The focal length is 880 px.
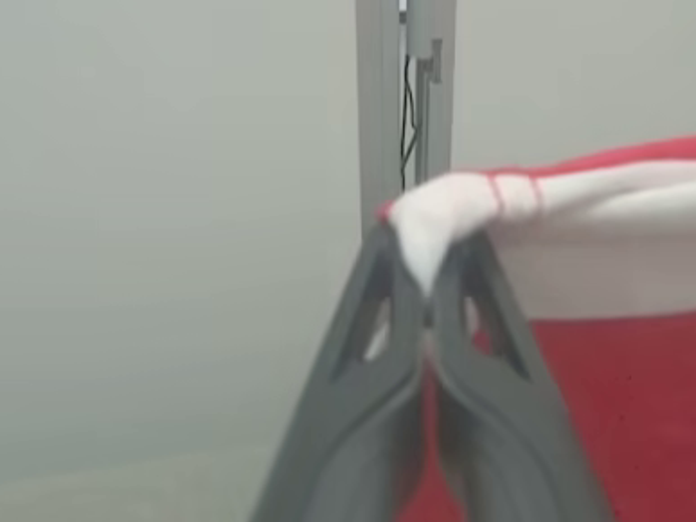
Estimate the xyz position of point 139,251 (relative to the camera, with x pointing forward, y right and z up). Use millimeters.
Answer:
(703, -161, 9)

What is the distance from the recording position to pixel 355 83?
2.203 ft

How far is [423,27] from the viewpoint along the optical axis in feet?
2.189

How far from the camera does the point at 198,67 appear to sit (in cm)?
65.2

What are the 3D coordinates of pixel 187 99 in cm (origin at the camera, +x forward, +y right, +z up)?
(66.1, -11.9, 12.0)

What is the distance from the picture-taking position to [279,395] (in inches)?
30.24

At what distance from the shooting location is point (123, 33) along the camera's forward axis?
25.04 inches

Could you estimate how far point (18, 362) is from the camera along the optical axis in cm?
72.9

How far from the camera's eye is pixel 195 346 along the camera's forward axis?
74.3 cm

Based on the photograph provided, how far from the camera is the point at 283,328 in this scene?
0.747 m

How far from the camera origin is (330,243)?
0.720 metres
